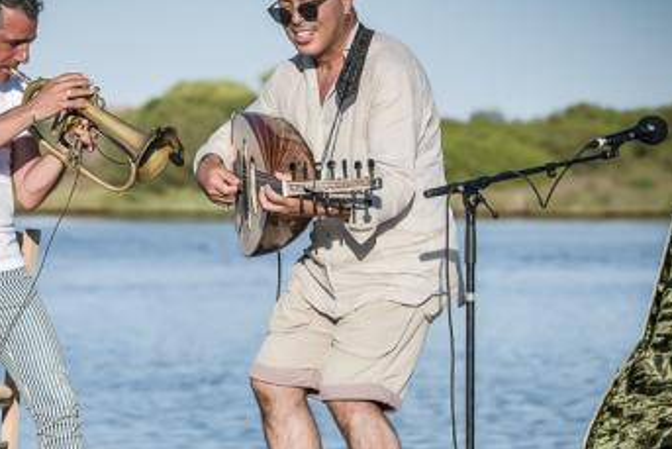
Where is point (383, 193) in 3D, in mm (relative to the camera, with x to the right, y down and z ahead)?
(122, -81, 11275)

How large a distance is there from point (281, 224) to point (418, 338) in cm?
59

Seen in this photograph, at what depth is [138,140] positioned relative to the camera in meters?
11.5

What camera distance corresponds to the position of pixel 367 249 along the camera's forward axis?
1181cm

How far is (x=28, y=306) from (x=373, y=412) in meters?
1.02

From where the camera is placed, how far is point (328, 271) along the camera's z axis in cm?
1196

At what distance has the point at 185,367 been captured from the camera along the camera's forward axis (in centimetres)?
3441

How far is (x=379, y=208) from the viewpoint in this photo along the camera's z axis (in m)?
11.3

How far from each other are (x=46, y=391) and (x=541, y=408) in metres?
16.5

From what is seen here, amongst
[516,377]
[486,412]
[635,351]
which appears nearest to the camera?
[635,351]

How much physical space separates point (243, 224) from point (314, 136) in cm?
42

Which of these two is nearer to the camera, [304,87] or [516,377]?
[304,87]

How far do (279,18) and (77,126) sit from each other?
28.7 inches

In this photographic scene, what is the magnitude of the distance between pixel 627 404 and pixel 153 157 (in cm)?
219

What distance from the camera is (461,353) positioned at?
3553 cm

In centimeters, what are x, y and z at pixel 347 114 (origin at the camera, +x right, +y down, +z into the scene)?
(3, -30, 1176)

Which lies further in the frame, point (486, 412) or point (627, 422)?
point (486, 412)

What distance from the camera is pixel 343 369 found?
459 inches

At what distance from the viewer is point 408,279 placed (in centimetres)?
1172

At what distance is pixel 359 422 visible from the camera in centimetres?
1164

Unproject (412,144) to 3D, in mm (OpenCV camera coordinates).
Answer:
(203, -213, 11513)

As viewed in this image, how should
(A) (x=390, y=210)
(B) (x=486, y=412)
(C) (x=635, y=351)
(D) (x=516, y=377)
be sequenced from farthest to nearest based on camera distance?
(D) (x=516, y=377), (B) (x=486, y=412), (C) (x=635, y=351), (A) (x=390, y=210)
